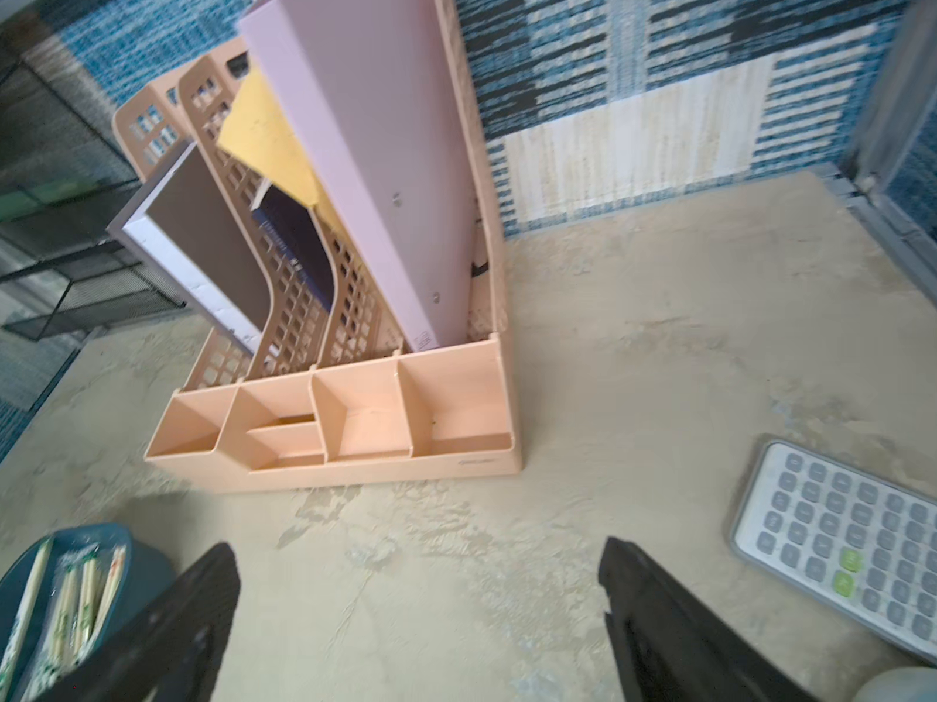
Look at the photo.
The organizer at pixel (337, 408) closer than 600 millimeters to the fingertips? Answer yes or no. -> Yes.
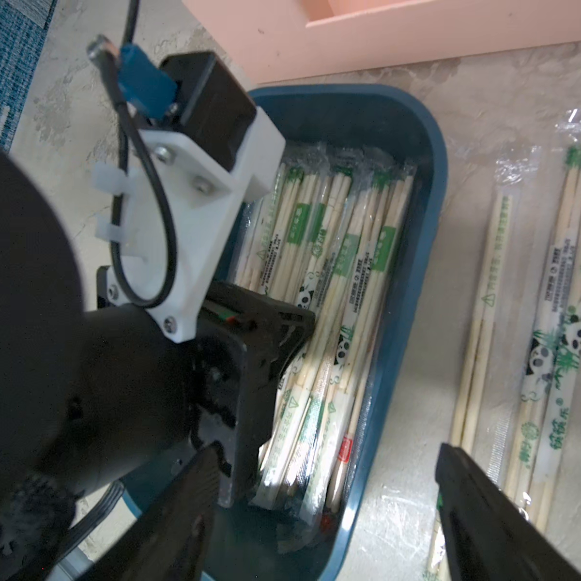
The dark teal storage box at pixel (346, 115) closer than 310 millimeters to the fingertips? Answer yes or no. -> Yes.
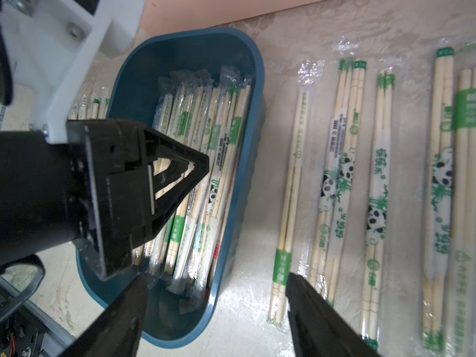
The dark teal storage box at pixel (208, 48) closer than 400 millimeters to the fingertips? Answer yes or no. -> Yes.
